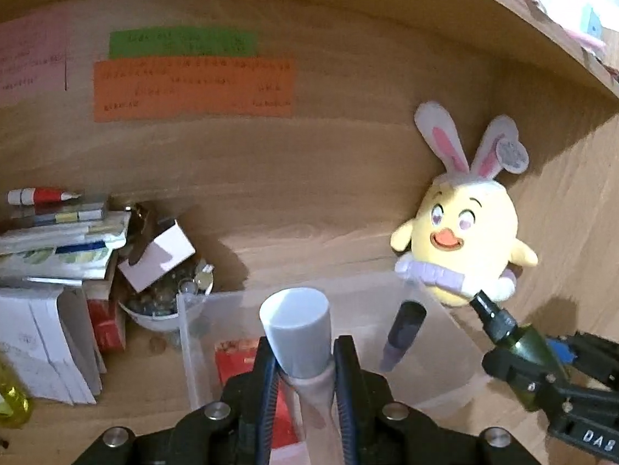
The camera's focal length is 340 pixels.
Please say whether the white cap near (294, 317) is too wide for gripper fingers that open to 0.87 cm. Yes
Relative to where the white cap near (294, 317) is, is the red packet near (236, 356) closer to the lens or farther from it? Farther
